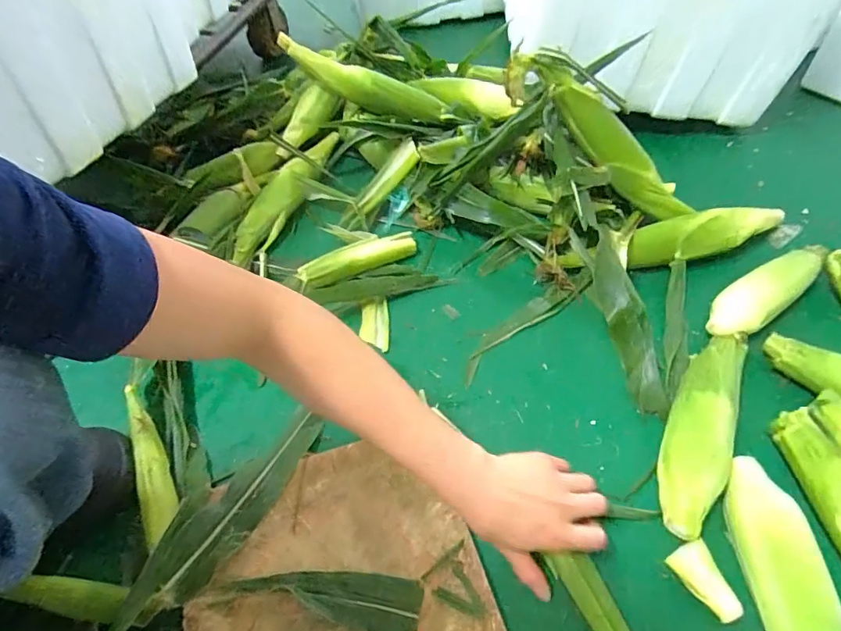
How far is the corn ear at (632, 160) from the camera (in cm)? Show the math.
Edges: (562, 86), (671, 218)
Physical size: about 23.8 cm
Size in the image = sqrt((671 - 562)^2 + (218 - 86)^2) = 171 px
Focal length: about 460 px
Depth = focal length * physical size / size in the image = 460 * 23.8 / 171 = 64.0 cm
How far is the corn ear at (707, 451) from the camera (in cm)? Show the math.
Edges: (722, 336), (679, 538)
Physical size: about 21.8 cm
Size in the image = sqrt((722 - 679)^2 + (538 - 336)^2) = 207 px
Depth = focal length * physical size / size in the image = 460 * 21.8 / 207 = 48.4 cm
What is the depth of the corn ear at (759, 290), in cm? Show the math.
Edges: (709, 334), (824, 247)
Physical size: about 18.3 cm
Size in the image = sqrt((824 - 709)^2 + (334 - 247)^2) = 144 px
Depth = focal length * physical size / size in the image = 460 * 18.3 / 144 = 58.5 cm
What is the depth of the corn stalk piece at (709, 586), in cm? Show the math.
Edges: (680, 545), (731, 622)
Physical size: about 8.1 cm
Size in the image = sqrt((731 - 680)^2 + (622 - 545)^2) = 92 px
Depth = focal length * physical size / size in the image = 460 * 8.1 / 92 = 40.5 cm
